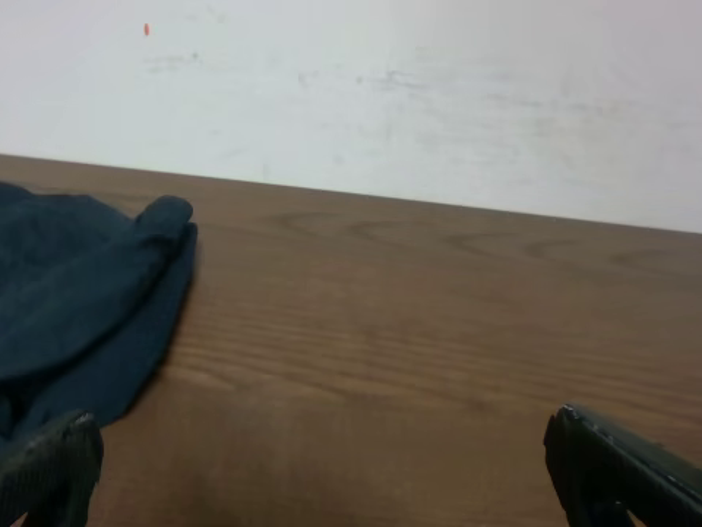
3D distance between the spot at (445, 259) and the spot at (15, 429): 15.2 inches
distance camera to the spot at (15, 72): 20.3 inches
the spot at (601, 40) z-depth: 20.5 inches
range to the spot at (544, 277): 19.6 inches
estimated 3D distance, the spot at (544, 277) to the spot at (601, 40): 10.4 inches
range offset the spot at (70, 306) behind the spot at (15, 429): 1.7 inches
dist the spot at (15, 72) to the spot at (70, 306): 15.9 inches
